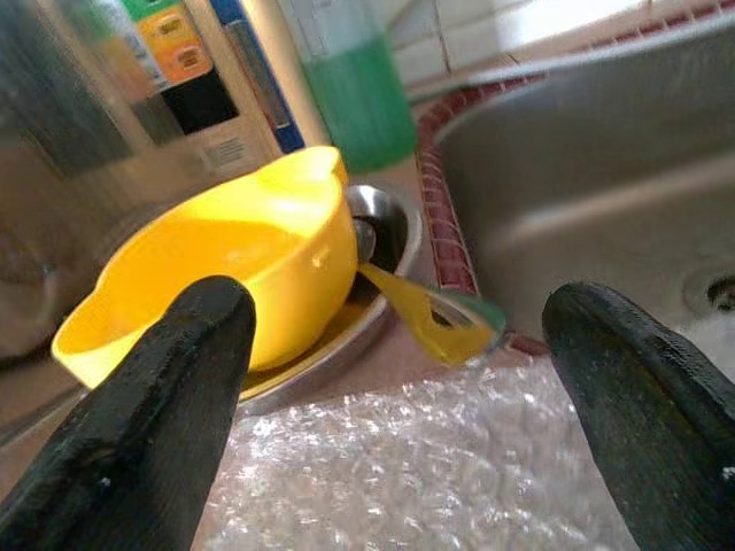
What's the depth to the spot at pixel <420, 147>? -> about 13.2 inches
What's the depth to the spot at pixel <667, 217>? -> about 16.2 inches
What's the depth to the spot at pixel <594, 53>? -> about 14.5 inches
What's the depth to the spot at pixel <624, 431>? -> about 2.9 inches
What's the depth to the spot at pixel <598, 517>? -> about 3.9 inches
What's the depth to the spot at pixel <610, 169>? -> about 16.6 inches
Can you tell if the spot at pixel <77, 470> is more than 1.2 inches away from the camera? -> yes
How far off is the spot at pixel <598, 517> from the spot at pixel <77, 470>? -> about 3.9 inches
